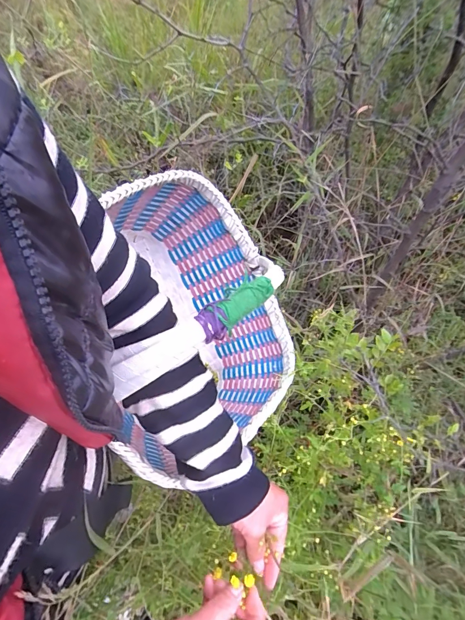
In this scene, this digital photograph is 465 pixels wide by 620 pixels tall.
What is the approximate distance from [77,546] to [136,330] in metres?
0.17

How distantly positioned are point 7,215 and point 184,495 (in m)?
0.45

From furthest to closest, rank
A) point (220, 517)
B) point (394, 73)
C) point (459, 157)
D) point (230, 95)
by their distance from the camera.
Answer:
point (230, 95), point (394, 73), point (459, 157), point (220, 517)

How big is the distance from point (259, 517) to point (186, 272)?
35.3 cm

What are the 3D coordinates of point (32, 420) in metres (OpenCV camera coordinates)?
(-0.104, 0.057, 0.181)

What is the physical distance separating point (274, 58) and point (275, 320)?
910mm

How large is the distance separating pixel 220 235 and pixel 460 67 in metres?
0.65

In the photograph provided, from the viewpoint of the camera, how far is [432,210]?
23.53 inches

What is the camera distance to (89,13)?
1837 mm

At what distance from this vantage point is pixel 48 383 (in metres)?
0.14

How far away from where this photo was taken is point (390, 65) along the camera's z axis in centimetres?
83.4

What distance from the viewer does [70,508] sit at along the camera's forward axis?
0.27 m

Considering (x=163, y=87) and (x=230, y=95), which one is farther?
(x=163, y=87)

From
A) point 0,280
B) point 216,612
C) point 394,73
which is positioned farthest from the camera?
point 394,73

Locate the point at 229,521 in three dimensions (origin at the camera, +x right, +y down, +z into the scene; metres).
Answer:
(-0.002, 0.199, 0.327)

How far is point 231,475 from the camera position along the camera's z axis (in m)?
0.32

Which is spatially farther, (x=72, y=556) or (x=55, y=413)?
(x=72, y=556)

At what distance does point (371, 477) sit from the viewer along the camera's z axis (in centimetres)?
47.8

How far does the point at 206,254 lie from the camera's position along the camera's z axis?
0.53m

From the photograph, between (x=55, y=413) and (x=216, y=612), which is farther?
(x=216, y=612)

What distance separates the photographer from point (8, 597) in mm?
195

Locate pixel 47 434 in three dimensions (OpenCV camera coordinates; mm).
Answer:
(-100, 67, 189)

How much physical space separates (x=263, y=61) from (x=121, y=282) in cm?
108.0
